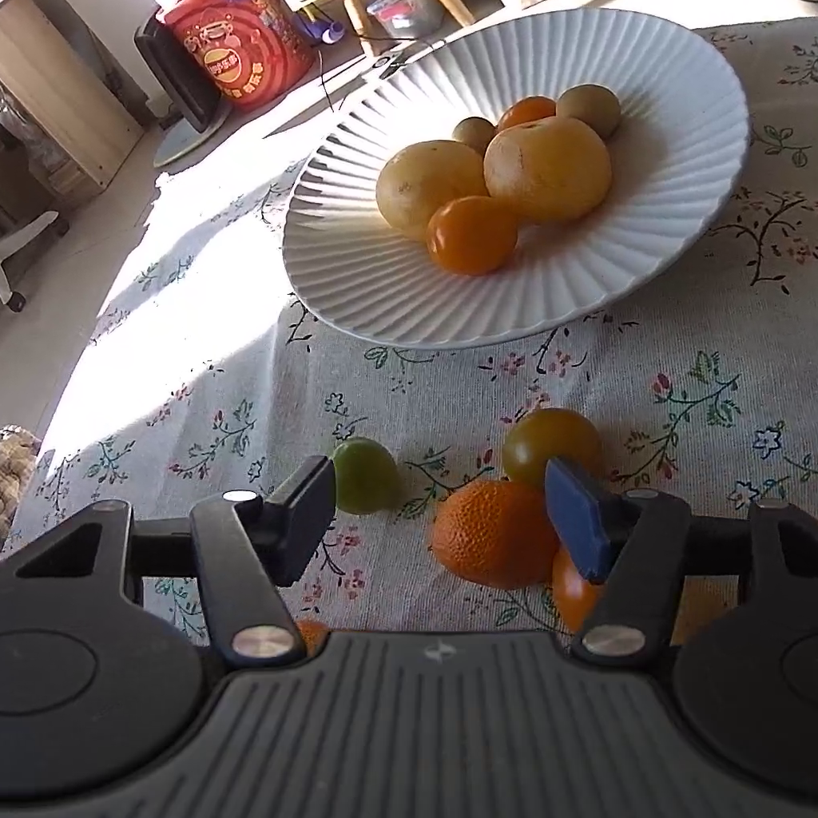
<question>Would you say the larger yellow-green fruit at (546, 168) is narrower than 2 centimetres?</question>
<answer>No</answer>
<question>To reach the white ribbed plate at (680, 142), does the larger yellow-green fruit at (546, 168) need to go left or right, judging by the image?</question>
<answer>right</answer>
<question>In screen terms, is the orange at (493, 535) up or down from the white ribbed plate at (680, 142)?</question>
<answer>down</answer>
<question>Moving the white ribbed plate at (680, 142) horizontally to reach the orange at (493, 535): right or left?</question>
<answer>left</answer>
<question>Considering only the vertical axis of the image, is the larger yellow-green fruit at (546, 168) down or up from the orange at (493, 535)?</question>
<answer>up</answer>
